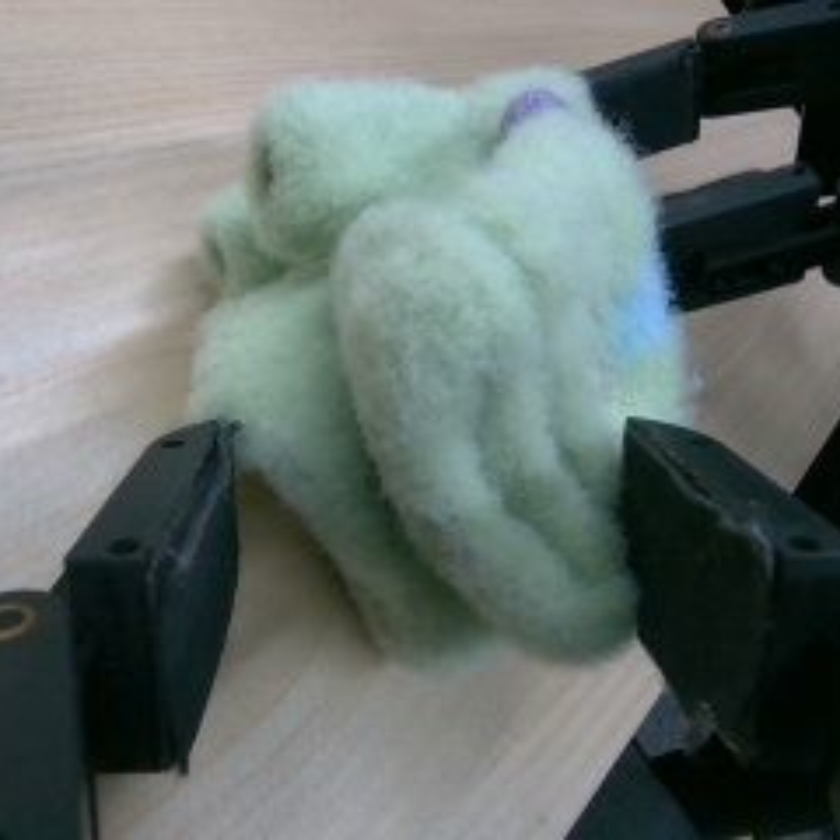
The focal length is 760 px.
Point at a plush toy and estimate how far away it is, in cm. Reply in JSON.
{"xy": [439, 330], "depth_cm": 8.3}
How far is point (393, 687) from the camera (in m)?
0.123
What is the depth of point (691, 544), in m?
0.077
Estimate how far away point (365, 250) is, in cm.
8.7
